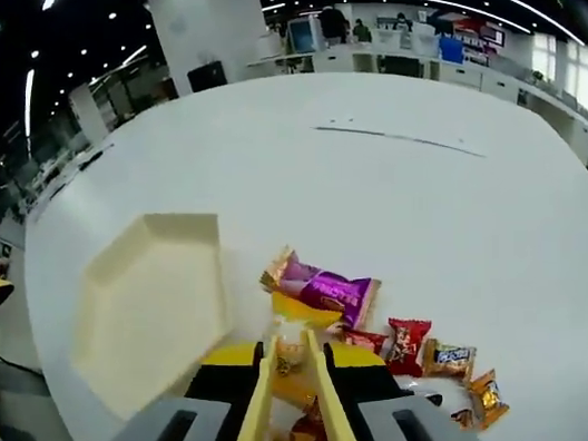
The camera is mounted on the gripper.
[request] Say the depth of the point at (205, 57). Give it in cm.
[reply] 213.4 cm
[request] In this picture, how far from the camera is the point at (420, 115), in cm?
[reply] 39.8 cm
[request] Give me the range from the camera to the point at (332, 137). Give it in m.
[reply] 0.361 m
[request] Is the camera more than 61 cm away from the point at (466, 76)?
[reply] Yes
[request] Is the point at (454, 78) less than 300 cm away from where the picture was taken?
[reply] Yes
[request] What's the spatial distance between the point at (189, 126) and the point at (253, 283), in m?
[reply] 0.583 m
